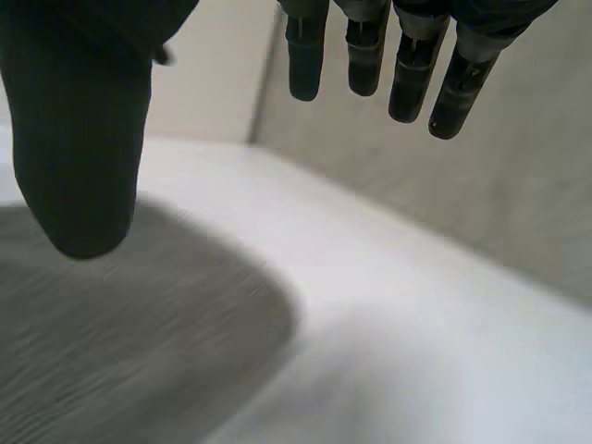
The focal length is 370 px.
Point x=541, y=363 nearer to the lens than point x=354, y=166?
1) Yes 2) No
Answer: 1)
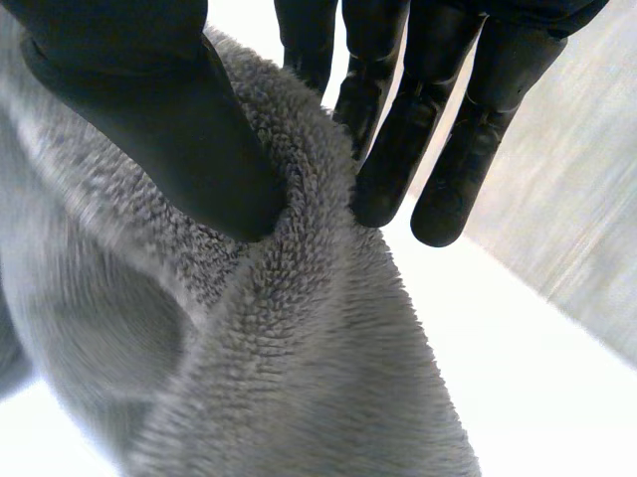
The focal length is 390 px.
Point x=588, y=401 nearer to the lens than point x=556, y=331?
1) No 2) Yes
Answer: 2)
